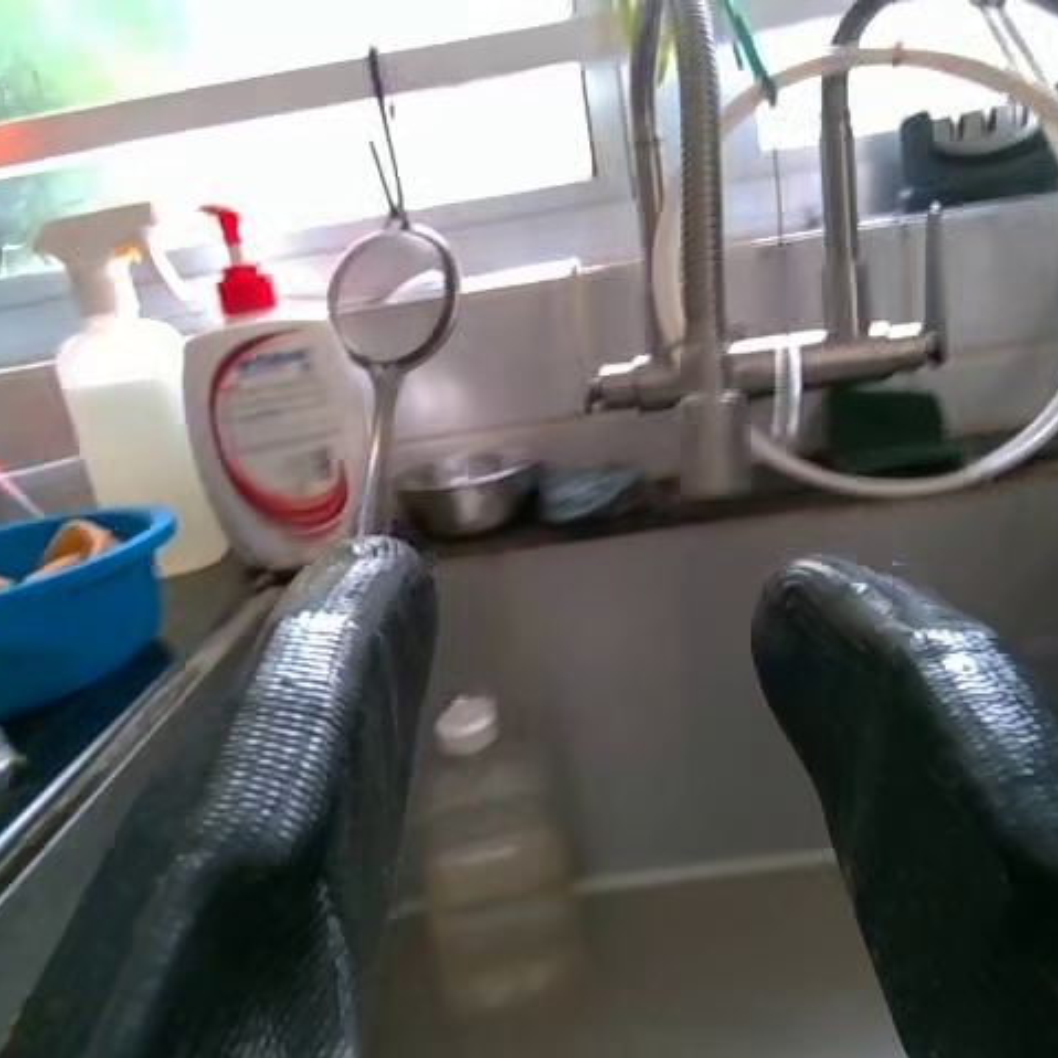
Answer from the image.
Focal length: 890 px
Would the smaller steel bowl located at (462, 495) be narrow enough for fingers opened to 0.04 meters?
Nope.
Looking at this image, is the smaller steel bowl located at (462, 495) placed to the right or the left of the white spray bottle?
Right.
